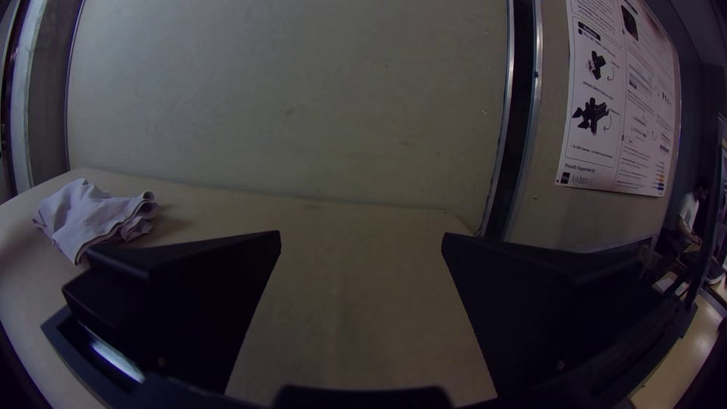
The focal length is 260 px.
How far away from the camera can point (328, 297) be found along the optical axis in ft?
0.889

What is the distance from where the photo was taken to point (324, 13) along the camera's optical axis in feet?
1.587

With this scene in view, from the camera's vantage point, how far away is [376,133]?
21.58 inches

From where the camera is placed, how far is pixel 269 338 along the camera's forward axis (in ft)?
0.643

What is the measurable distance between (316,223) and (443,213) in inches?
11.23

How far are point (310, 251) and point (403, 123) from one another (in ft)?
1.085

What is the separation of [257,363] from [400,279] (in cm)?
20.9

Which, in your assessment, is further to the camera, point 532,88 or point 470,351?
point 532,88

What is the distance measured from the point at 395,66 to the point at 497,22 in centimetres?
29.6

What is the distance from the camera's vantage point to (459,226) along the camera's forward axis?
493mm

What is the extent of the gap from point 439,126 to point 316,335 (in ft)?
1.560

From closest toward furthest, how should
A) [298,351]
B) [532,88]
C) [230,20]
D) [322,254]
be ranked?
[298,351] → [322,254] → [230,20] → [532,88]

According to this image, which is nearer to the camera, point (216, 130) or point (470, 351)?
point (470, 351)

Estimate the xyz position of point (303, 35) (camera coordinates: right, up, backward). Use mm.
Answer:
(-126, 296, -494)

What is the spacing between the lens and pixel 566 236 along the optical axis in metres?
0.629

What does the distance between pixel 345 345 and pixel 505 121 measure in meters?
0.567

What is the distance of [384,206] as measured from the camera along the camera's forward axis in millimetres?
564

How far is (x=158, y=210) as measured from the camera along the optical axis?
1.256ft

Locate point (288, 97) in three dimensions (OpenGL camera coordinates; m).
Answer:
(-0.158, 0.161, -0.524)

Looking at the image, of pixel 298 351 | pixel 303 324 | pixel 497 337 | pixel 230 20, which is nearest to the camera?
pixel 497 337

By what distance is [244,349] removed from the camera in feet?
0.577

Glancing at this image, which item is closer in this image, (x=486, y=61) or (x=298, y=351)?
(x=298, y=351)

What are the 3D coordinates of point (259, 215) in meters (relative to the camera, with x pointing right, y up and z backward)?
(-0.188, -0.078, -0.447)
